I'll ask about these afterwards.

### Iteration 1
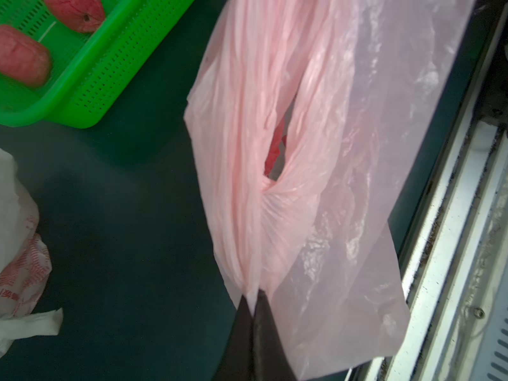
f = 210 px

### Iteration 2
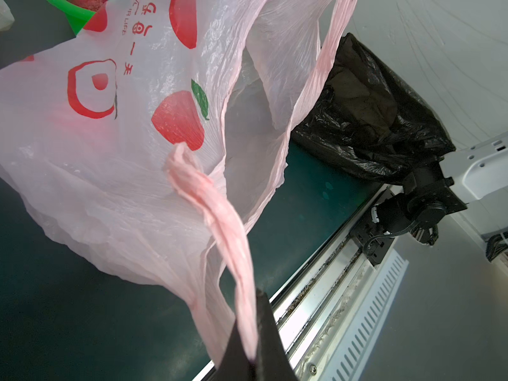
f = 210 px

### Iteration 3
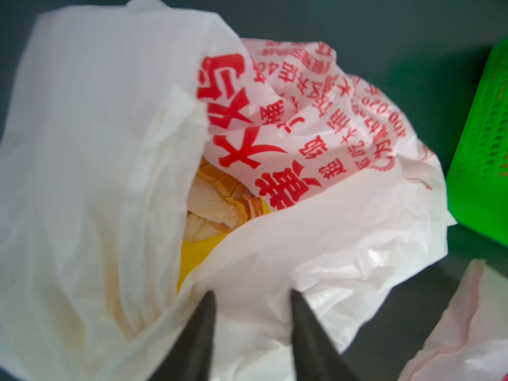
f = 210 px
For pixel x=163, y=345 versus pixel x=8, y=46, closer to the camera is pixel x=163, y=345.
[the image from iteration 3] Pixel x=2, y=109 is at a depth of 14 centimetres.
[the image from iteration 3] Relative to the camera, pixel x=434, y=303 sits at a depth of 25 centimetres.
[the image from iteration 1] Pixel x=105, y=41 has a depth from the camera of 24 centimetres.
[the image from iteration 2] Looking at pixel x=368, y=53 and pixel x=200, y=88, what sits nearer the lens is pixel x=200, y=88.
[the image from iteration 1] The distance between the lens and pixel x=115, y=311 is 28 centimetres.
